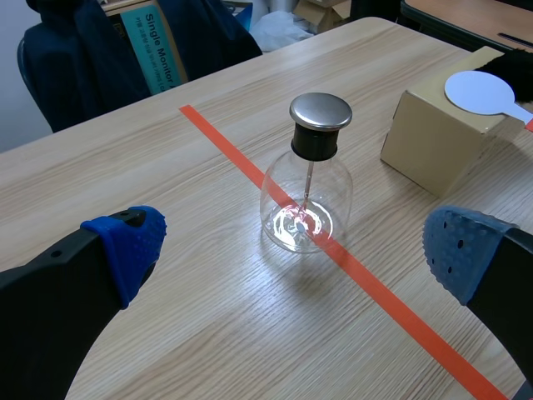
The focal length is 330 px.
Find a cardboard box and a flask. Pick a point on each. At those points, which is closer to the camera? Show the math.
Cardboard box: pixel (437, 141), depth ≈ 36.0 cm
Flask: pixel (310, 212), depth ≈ 31.0 cm
Comparison: 31.0 < 36.0
Answer: flask
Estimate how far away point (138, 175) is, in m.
0.428
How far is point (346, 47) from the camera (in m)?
0.648
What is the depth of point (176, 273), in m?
0.337
